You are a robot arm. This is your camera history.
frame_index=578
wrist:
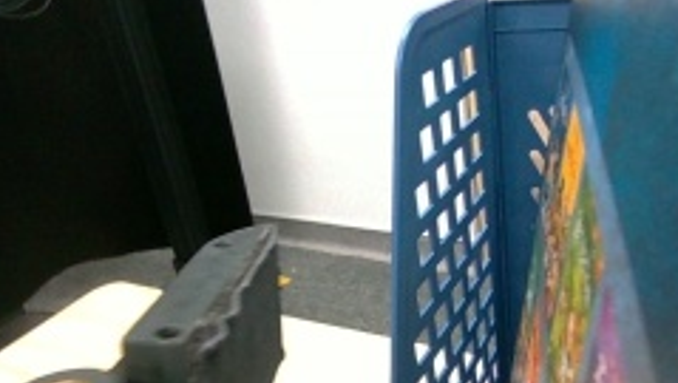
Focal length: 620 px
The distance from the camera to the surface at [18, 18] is 1.48 m.
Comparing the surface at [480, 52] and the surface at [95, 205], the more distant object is the surface at [95, 205].
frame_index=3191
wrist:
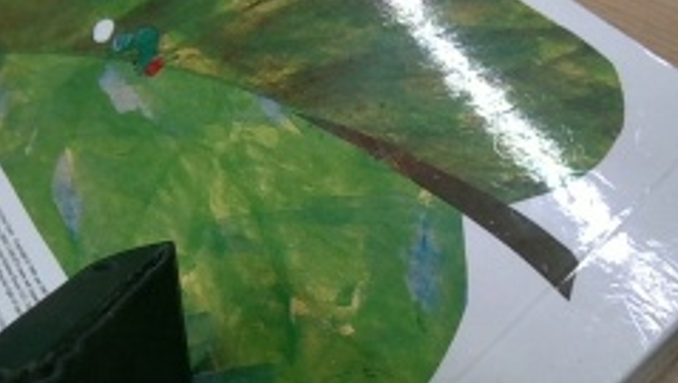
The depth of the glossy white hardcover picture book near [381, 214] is 0.09 m.
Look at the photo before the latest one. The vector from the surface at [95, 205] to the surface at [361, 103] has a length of 0.76 m.
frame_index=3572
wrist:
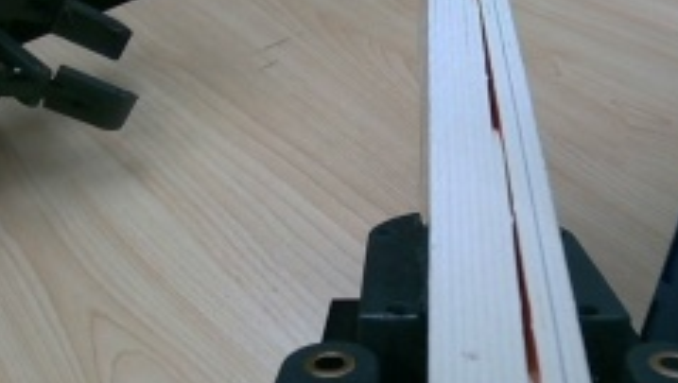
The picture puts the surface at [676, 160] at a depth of 0.30 m.
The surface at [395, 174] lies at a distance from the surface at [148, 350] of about 0.14 m.
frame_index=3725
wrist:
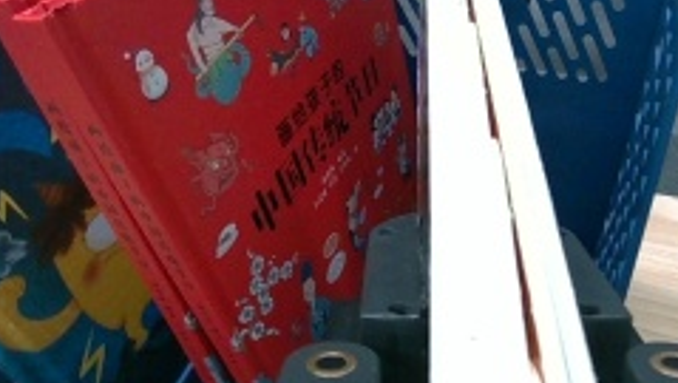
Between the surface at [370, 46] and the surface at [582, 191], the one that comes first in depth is the surface at [370, 46].
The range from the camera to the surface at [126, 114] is 0.17 m.
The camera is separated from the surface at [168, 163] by 0.18 m.
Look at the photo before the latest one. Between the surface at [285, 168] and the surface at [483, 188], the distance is 0.25 m.
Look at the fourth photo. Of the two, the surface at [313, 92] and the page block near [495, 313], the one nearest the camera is the page block near [495, 313].
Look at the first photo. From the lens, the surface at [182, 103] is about 1.57 m away.
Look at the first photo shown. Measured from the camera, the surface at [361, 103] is 1.61 m away.
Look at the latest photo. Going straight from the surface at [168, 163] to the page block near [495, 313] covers 0.13 m.
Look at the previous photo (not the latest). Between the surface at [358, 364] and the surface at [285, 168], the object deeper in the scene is the surface at [285, 168].
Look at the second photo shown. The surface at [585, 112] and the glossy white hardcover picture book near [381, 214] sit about 0.03 m from each other.
